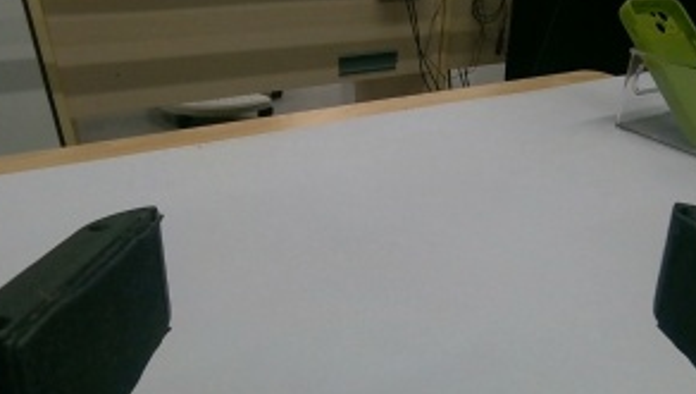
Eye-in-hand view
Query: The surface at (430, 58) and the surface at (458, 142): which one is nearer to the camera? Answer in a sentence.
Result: The surface at (430, 58) and the surface at (458, 142) differ in depth, and the closer of them is the surface at (458, 142).
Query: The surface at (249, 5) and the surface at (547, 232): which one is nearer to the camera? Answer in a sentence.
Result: The surface at (249, 5) and the surface at (547, 232) differ in depth, and the closer of them is the surface at (547, 232).
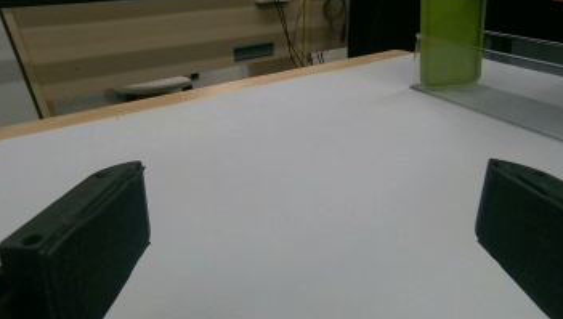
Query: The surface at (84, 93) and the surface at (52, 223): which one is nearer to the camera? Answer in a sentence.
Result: The surface at (84, 93) and the surface at (52, 223) differ in depth, and the closer of them is the surface at (52, 223).
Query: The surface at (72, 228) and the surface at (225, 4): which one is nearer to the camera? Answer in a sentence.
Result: The surface at (72, 228) and the surface at (225, 4) differ in depth, and the closer of them is the surface at (72, 228).
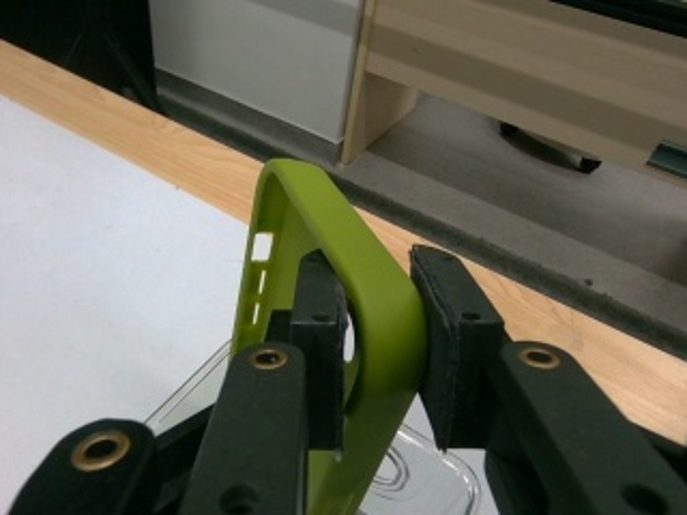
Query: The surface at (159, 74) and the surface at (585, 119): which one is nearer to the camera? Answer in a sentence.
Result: The surface at (159, 74) and the surface at (585, 119) differ in depth, and the closer of them is the surface at (585, 119).
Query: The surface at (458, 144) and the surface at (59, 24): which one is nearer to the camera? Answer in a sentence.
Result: The surface at (458, 144) and the surface at (59, 24) differ in depth, and the closer of them is the surface at (59, 24).
